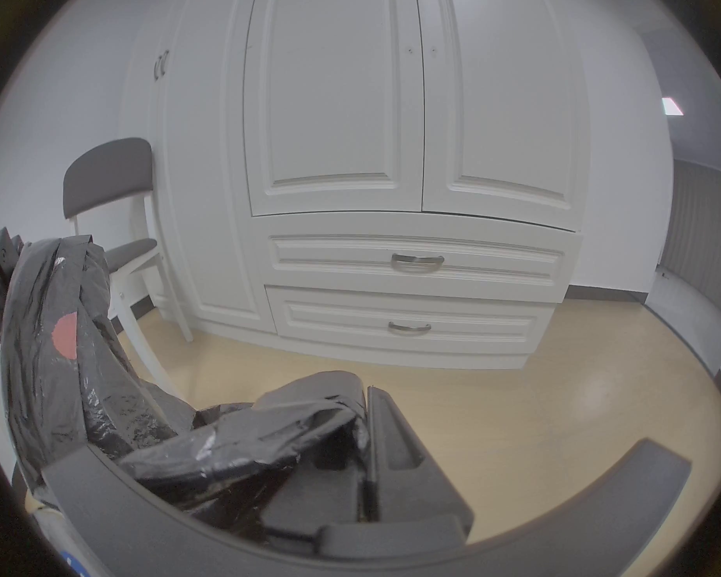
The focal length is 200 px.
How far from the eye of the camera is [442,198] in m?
0.362

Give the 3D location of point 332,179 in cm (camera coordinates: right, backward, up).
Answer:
(-5.8, -38.4, 22.5)

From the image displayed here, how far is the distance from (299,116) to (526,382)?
91.6cm

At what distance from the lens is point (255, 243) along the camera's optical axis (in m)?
0.473

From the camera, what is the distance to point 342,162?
364 mm

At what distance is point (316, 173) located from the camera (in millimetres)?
381

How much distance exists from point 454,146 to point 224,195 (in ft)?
1.789

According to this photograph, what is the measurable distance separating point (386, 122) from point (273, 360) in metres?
0.714

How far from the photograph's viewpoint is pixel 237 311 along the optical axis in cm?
61.1

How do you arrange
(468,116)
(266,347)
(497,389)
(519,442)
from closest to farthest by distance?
1. (468,116)
2. (519,442)
3. (497,389)
4. (266,347)

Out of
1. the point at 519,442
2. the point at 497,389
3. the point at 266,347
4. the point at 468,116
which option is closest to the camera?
the point at 468,116

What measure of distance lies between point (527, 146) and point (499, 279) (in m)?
0.288

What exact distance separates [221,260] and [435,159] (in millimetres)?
613

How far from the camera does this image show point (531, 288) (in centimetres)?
38.7

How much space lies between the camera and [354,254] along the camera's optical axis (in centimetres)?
43.6

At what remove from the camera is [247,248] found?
0.490 metres

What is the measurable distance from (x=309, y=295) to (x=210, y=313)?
456 millimetres

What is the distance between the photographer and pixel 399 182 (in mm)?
365

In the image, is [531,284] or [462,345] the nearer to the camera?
[531,284]

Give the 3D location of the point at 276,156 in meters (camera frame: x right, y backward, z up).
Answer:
(-0.185, -0.375, 0.289)

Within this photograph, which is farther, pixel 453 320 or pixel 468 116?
pixel 453 320

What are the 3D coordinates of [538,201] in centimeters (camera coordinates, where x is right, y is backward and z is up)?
(37.3, -31.6, 18.2)

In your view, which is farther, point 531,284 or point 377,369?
point 377,369
